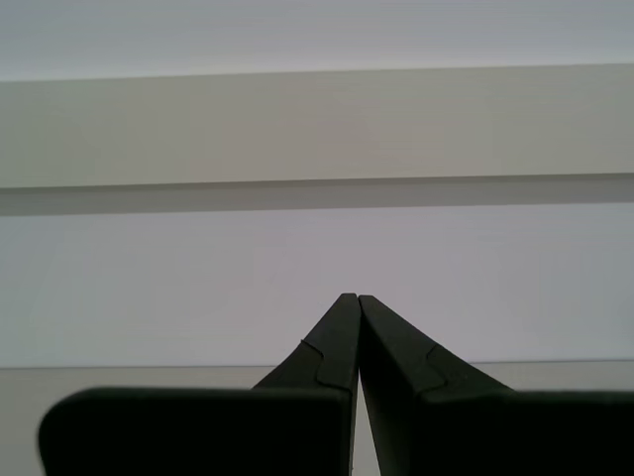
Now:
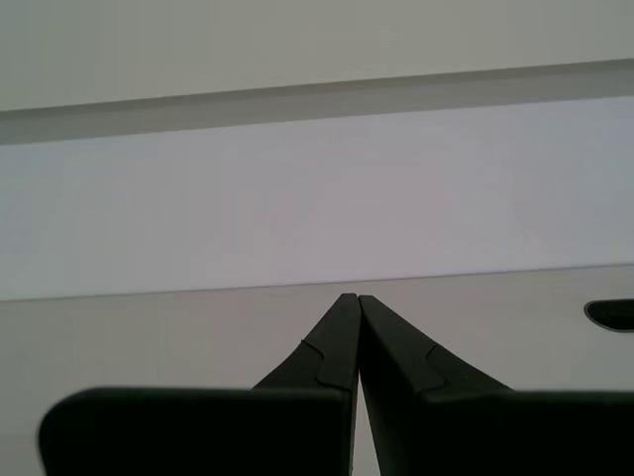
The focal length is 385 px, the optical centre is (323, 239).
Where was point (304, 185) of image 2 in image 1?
[302, 269]
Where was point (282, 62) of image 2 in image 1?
[288, 160]
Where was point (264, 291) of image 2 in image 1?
[255, 369]
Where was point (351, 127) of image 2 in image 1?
[350, 218]
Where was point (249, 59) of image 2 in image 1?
[257, 156]
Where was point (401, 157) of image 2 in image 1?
[397, 247]
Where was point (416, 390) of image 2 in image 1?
on the gripper
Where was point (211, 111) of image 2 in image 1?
[217, 197]
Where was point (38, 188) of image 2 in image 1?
[40, 259]
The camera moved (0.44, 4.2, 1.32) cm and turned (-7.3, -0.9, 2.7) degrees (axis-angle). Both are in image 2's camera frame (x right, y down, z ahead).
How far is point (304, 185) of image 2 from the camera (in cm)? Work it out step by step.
Same point in image 1: (302, 269)
Lens distortion: small
With the camera's turn undone = (302, 269) rotated by (7.3, 0.9, -2.7) degrees = (308, 221)
Disparity in y = 221 − 185 = 36 px
Pixels from centre = 221 − 239 = -18 px
Depth = (focal length × move down − pixels from centre × move ahead) / disparity = (385 × 4.2 − (-18) × 1.32) / 36 = (1617 − (-23.76)) / 36 = 1640.76 / 36 = 45.6 cm
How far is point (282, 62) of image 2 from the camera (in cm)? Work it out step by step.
Same point in image 1: (288, 160)
Lens distortion: small
With the camera's turn undone = (288, 160) rotated by (7.3, 0.9, -2.7) degrees = (288, 109)
Disparity in y = 109 − 62 = 47 px
Pixels from centre = 109 − 239 = -130 px
Depth = (focal length × move down − pixels from centre × move ahead) / disparity = (385 × 4.2 − (-130) × 1.32) / 47 = (1617 − (-171.6)) / 47 = 1788.6 / 47 = 38.1 cm
